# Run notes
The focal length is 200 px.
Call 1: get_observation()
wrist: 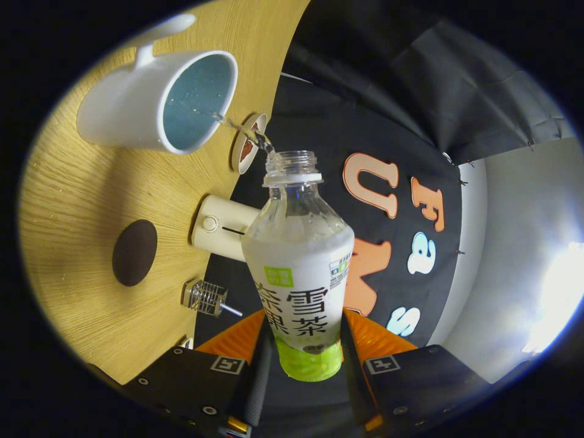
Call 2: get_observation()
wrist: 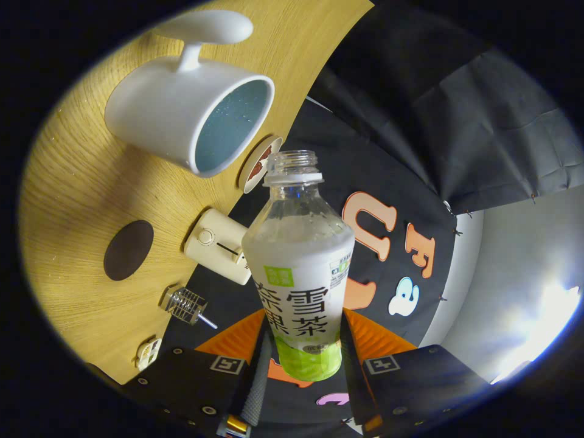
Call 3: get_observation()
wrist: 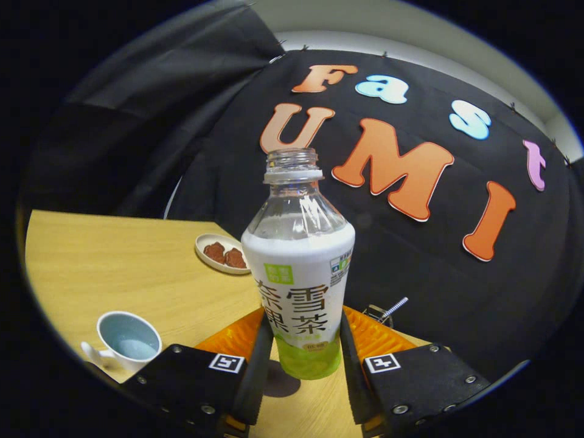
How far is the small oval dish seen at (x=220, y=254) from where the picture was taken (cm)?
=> 53.6 cm
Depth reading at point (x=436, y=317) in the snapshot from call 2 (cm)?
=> 110.4 cm
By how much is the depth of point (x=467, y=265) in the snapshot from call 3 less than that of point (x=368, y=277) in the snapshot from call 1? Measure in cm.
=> 29.5 cm
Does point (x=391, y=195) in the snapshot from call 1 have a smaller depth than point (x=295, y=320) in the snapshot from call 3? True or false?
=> false
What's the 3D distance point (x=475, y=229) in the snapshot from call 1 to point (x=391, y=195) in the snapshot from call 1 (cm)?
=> 130.9 cm
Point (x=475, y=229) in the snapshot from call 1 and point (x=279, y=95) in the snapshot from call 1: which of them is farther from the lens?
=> point (x=475, y=229) in the snapshot from call 1
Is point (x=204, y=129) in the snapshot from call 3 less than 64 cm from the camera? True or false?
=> false
